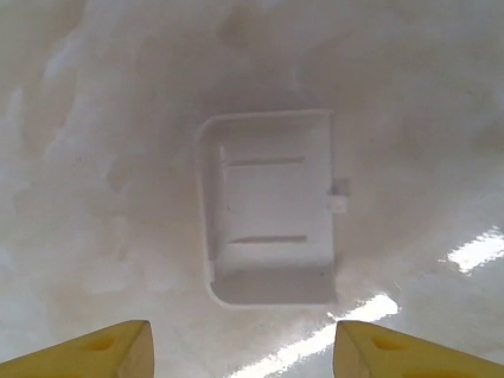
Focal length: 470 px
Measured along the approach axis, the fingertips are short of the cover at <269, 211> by 4.9 cm.
